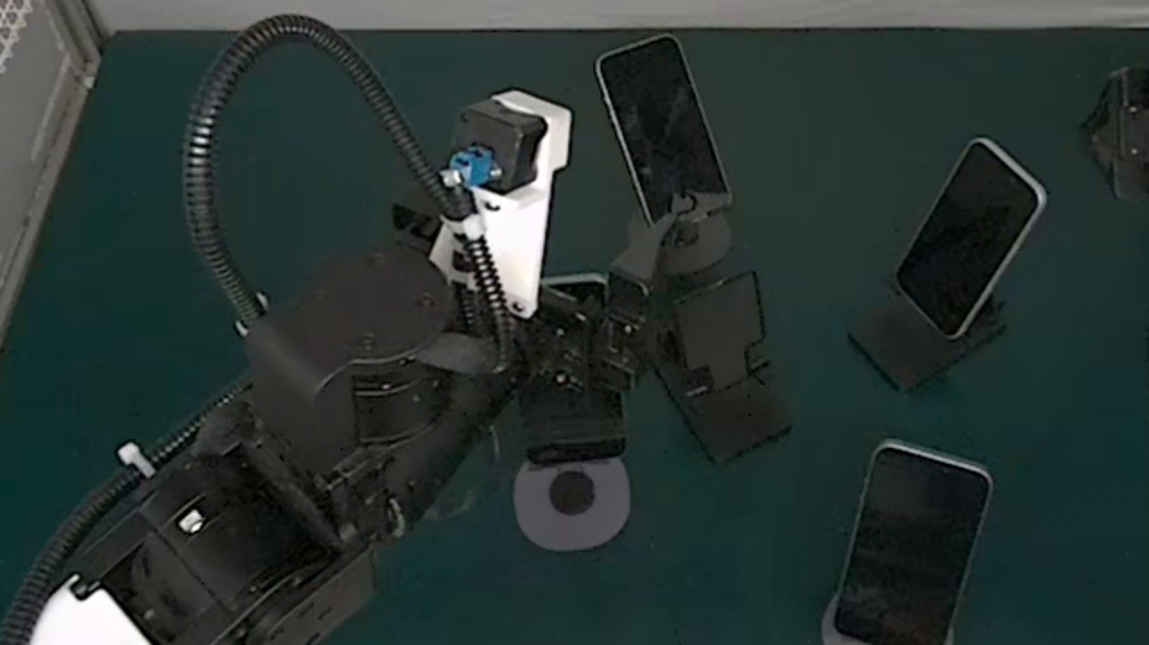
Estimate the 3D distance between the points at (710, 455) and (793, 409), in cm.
7.6
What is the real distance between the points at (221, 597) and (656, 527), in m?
0.494
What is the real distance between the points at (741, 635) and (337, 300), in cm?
52.3
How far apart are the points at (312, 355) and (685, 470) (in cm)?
54.5
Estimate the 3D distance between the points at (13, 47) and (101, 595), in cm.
42.4
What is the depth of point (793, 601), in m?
0.936
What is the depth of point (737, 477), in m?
0.951
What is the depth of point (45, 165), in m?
1.193
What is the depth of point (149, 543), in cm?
48.1
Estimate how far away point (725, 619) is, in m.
0.903
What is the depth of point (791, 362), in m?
0.979
